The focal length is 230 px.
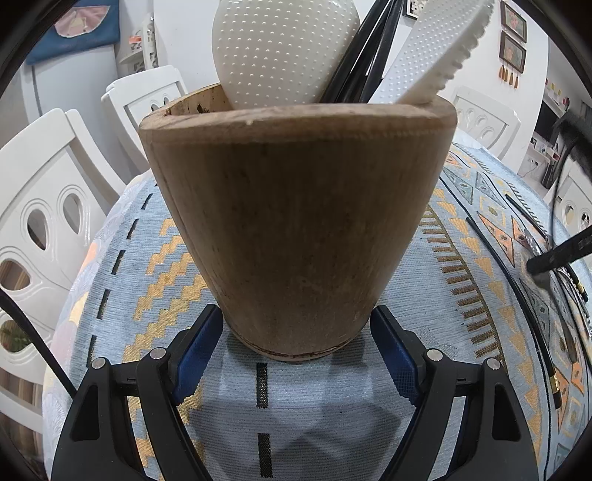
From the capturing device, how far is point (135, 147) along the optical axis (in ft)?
1.05

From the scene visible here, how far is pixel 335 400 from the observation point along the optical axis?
0.10m

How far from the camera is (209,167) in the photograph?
3.4 cm

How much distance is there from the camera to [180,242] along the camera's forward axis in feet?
0.56

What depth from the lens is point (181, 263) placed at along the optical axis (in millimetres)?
157

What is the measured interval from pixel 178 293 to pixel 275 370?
0.08 m

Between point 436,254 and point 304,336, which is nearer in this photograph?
point 304,336

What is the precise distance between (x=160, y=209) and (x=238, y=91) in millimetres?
177

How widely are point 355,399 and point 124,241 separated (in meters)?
0.22

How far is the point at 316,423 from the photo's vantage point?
9.0 cm

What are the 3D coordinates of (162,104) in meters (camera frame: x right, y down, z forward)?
(-0.334, -0.360, 0.415)

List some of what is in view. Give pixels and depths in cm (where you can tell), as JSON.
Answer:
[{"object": "white dotted spoon", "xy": [281, 52], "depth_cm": 5.2}, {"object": "wooden holder", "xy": [300, 229], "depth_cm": 4.3}, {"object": "white toothed paddle", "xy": [437, 56]}]

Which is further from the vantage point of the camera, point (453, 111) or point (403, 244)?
point (403, 244)

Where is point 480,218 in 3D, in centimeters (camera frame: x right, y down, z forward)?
(21.9, -3.4, 20.2)

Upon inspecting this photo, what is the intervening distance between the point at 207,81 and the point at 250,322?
0.84 meters

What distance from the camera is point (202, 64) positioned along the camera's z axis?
0.54 meters

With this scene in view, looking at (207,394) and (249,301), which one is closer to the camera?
(249,301)

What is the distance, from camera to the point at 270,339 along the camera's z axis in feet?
0.29
